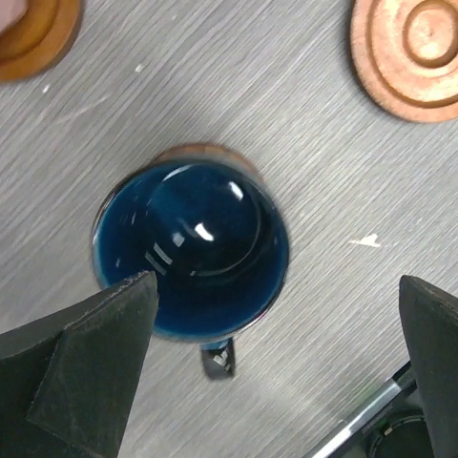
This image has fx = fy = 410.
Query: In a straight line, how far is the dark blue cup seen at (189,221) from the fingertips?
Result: 13.5 cm
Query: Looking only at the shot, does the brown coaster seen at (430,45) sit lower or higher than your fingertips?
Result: higher
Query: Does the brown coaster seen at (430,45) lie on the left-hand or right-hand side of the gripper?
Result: right
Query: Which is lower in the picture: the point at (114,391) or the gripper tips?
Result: the point at (114,391)
